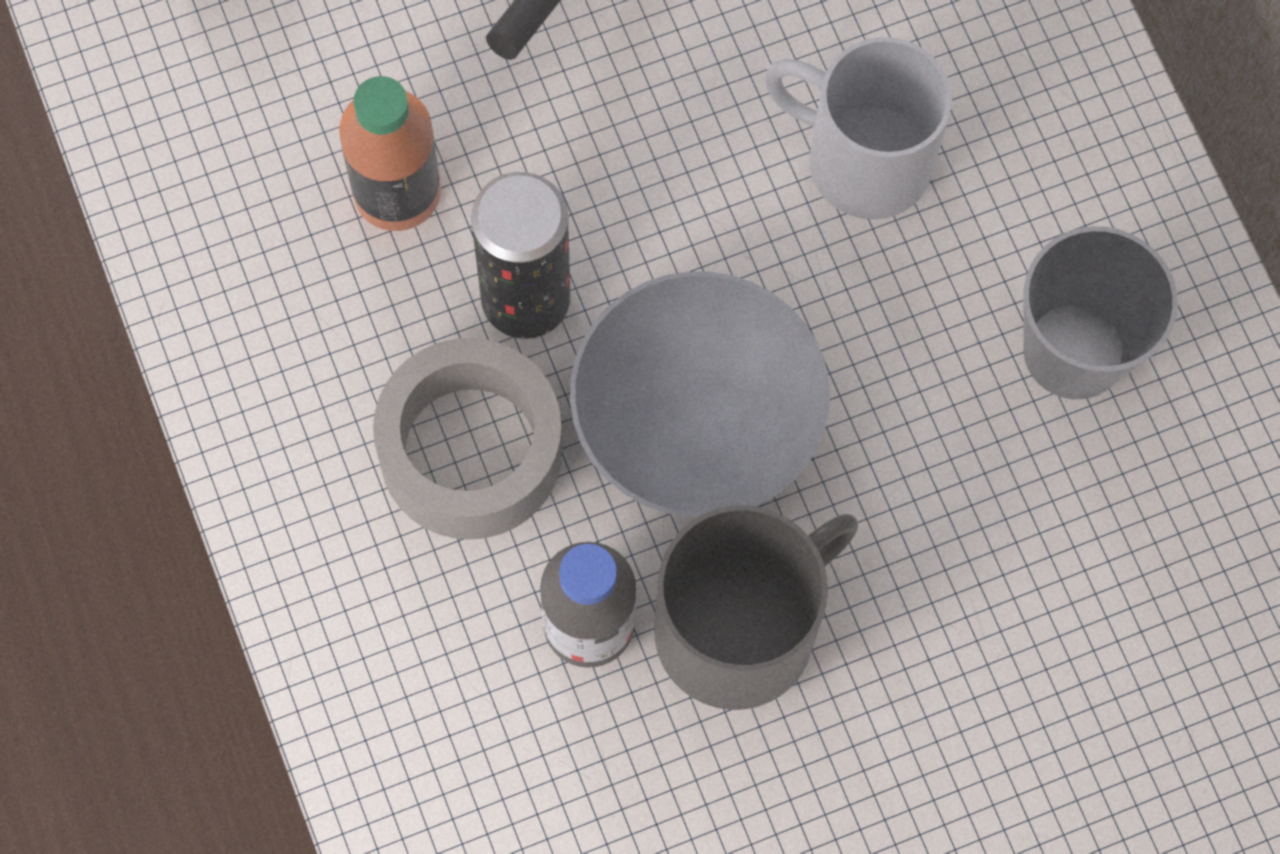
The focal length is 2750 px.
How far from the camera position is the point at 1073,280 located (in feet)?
5.240

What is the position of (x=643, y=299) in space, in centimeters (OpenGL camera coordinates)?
(0.2, 7.4, -158.5)

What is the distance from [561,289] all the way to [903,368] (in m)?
0.210

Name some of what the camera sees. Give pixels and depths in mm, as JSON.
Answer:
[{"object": "cup", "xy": [1094, 310], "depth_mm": 1624}]

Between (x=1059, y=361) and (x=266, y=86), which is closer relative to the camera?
(x=1059, y=361)

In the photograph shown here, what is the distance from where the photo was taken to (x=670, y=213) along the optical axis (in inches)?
64.70

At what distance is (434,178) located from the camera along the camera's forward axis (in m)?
1.606

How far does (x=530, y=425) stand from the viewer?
160.0cm

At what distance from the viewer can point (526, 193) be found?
4.926 feet

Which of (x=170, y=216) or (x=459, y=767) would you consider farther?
(x=170, y=216)

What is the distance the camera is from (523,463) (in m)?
1.544

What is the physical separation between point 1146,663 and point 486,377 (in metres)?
0.411

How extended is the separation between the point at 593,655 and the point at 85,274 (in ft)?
3.144

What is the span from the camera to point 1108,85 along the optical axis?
167.3 cm

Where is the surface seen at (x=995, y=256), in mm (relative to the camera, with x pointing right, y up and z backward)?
(212, 102, -1638)

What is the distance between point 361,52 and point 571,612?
0.406m

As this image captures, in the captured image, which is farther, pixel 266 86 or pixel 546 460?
pixel 266 86

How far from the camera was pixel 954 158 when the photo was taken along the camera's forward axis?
1657 millimetres
